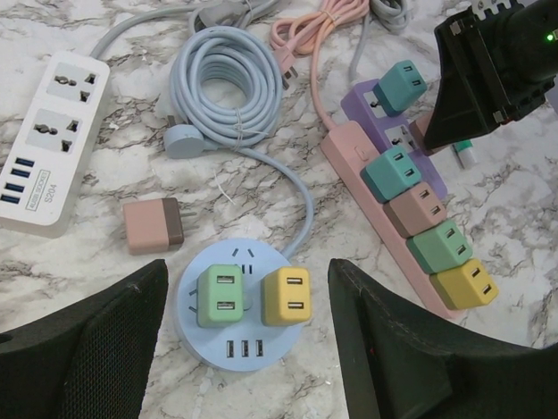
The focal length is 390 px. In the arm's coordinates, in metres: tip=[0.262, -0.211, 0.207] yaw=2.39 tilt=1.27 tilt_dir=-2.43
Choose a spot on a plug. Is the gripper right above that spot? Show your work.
Plug: at (286, 281)
Spot straight below the gripper: (187, 319)
Gap right in the picture ≈ 0.064 m
Gap up in the picture ≈ 0.023 m
Picture right, in the arm's axes = (cos(yaw), sin(yaw)) = (cos(2.39), sin(2.39)) = (-0.731, 0.683)
Picture up, in the arm's axes = (-sin(yaw), cos(yaw)) = (-0.683, -0.731)
Move = gap right * picture right + gap up * picture up = 0.064 * (-0.731, 0.683) + 0.023 * (-0.683, -0.731) = (-0.062, 0.027) m
Goal = tip + move = (0.262, -0.211) + (-0.062, 0.027) = (0.200, -0.184) m
Distance to move = sqrt((-0.062)^2 + 0.027^2) = 0.068 m
Lined up (within 0.02 m)? 0.068 >= 0.02, so no
